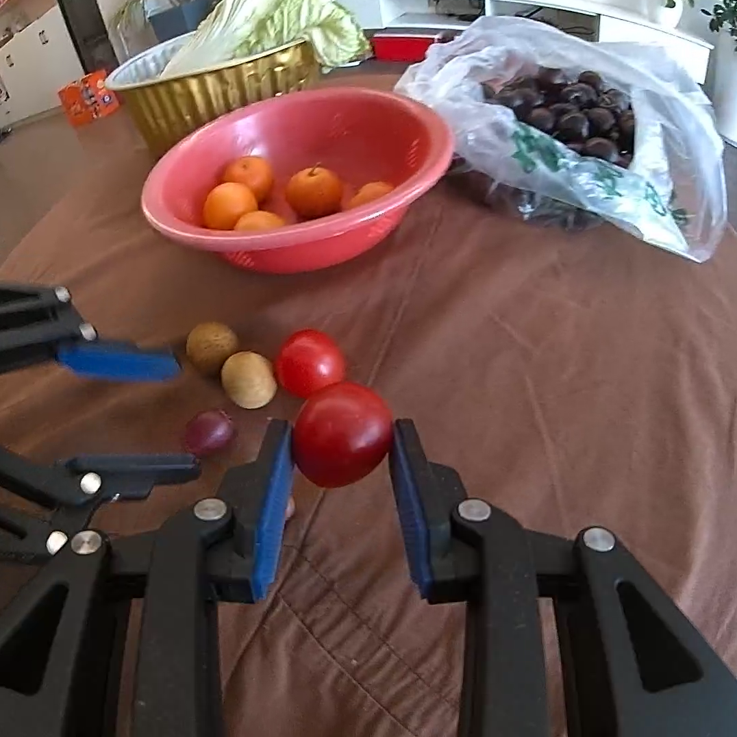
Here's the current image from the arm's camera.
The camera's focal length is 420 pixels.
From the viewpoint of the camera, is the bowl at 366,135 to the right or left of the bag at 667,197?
left

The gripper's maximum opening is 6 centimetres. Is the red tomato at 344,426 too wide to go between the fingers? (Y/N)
N

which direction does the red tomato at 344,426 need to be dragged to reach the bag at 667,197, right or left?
right

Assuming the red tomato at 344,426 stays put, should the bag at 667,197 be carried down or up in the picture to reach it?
down

